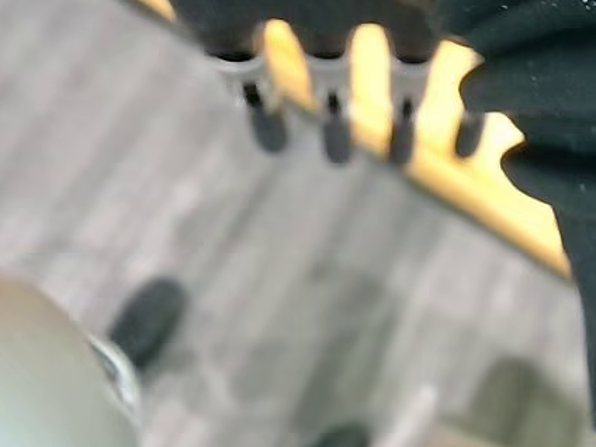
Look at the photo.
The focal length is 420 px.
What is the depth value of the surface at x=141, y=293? Maybe 0.537 m.
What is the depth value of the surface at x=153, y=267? Maybe 0.541 m.
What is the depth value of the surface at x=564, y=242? Maybe 0.071 m.
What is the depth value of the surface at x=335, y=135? Maybe 0.187 m.
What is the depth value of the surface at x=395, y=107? Maybe 0.162 m.
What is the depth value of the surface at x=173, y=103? Maybe 0.563 m.
